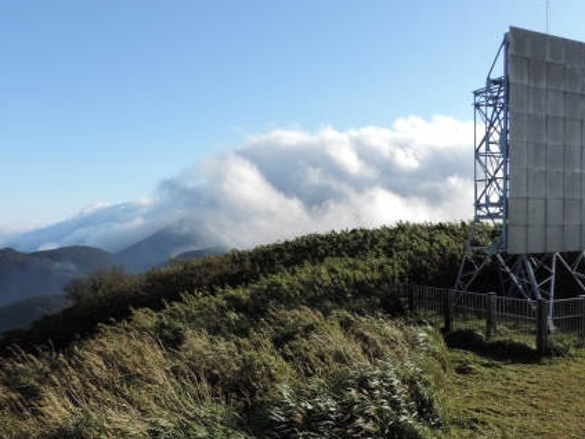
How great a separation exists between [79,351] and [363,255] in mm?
14041

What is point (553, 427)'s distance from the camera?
836 cm

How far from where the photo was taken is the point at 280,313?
39.3 feet

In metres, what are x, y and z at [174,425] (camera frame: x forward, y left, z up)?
(5.72, 1.19, -2.08)

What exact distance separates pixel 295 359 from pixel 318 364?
44cm

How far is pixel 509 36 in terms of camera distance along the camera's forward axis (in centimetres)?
1564

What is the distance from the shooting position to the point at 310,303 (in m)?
14.6

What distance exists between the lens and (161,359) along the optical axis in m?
8.45

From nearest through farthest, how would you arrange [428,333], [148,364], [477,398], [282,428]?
[282,428], [148,364], [477,398], [428,333]

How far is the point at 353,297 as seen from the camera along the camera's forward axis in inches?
648

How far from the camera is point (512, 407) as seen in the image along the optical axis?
917cm

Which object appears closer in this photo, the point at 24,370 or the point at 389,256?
the point at 24,370

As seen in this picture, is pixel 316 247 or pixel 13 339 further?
pixel 316 247

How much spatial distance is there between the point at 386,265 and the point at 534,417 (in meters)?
10.7

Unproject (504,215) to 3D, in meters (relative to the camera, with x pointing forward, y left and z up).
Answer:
(16.22, -5.97, 0.11)

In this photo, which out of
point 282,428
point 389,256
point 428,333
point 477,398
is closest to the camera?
point 282,428

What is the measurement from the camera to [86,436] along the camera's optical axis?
5652 mm

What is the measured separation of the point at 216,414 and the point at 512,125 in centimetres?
1285

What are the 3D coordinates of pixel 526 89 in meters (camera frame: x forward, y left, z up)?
(16.07, -6.52, 3.63)

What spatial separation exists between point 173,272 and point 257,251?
4.02m

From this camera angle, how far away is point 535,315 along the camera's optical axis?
13.6m

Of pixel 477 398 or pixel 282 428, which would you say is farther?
pixel 477 398

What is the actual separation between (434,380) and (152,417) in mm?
5089
